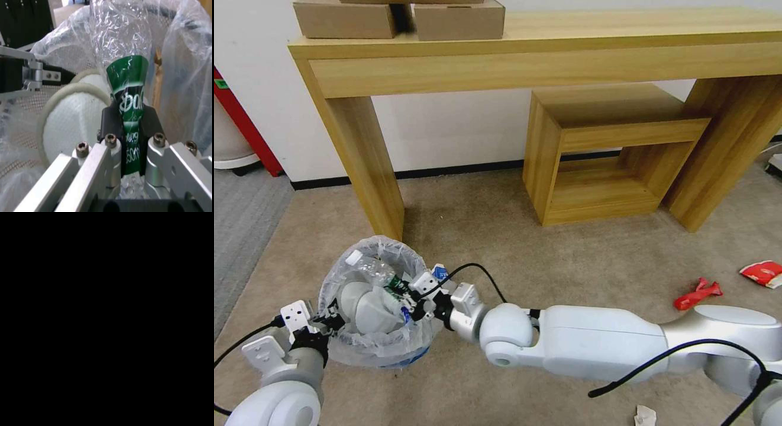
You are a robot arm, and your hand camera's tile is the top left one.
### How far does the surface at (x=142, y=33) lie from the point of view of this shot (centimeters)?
About 12.2 cm.

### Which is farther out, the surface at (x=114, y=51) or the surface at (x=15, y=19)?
The surface at (x=15, y=19).

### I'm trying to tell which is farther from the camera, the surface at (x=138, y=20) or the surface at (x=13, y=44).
The surface at (x=13, y=44).

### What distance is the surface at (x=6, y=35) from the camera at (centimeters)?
About 108.6 cm.

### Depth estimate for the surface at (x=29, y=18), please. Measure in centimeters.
About 115.0 cm.

